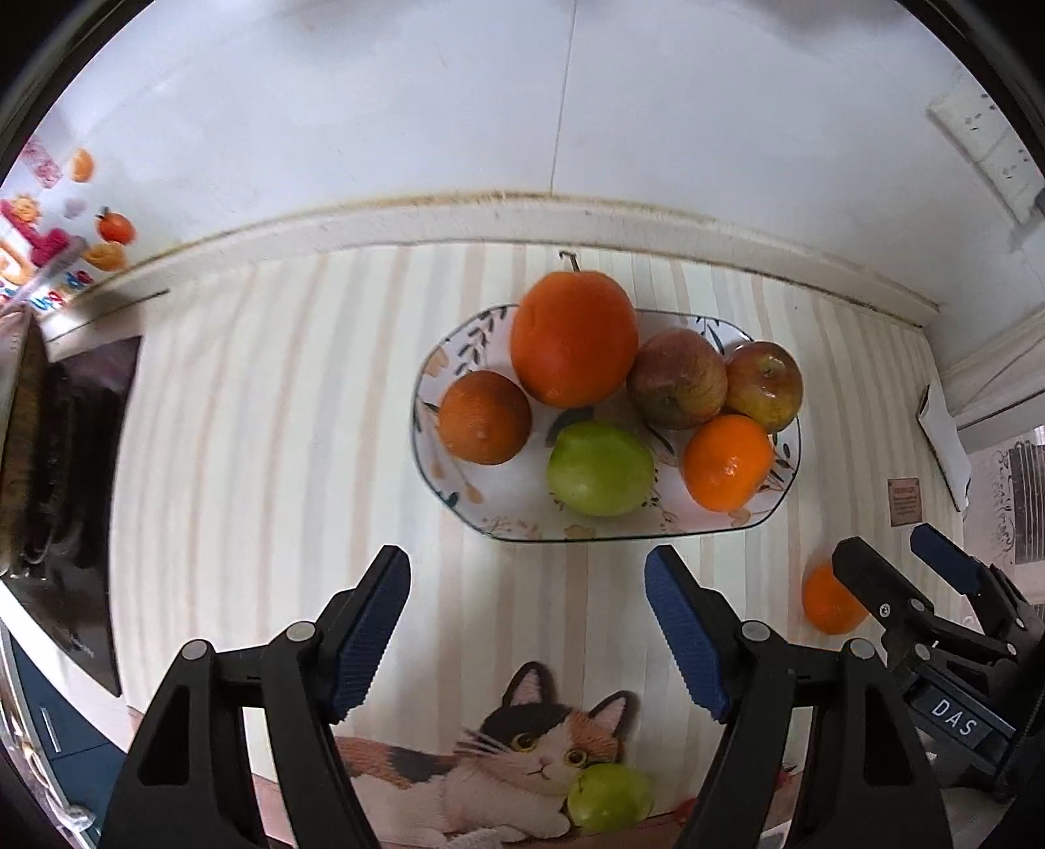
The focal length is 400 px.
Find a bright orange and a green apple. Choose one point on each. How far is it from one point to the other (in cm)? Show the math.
Bright orange: pixel (729, 464), depth ≈ 21.2 cm
Green apple: pixel (599, 467), depth ≈ 20.9 cm
Gap across the image ≈ 7.9 cm
Depth gap = 21.2 − 20.9 = 0.3 cm
Straight-line distance = √(gap across the image² + depth gap²) = √(7.9² + 0.3²) = 7.9 cm
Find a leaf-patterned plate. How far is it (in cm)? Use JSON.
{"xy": [458, 497], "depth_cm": 23.8}
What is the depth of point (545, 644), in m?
0.239
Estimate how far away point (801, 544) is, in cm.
26.1
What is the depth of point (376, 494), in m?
0.259
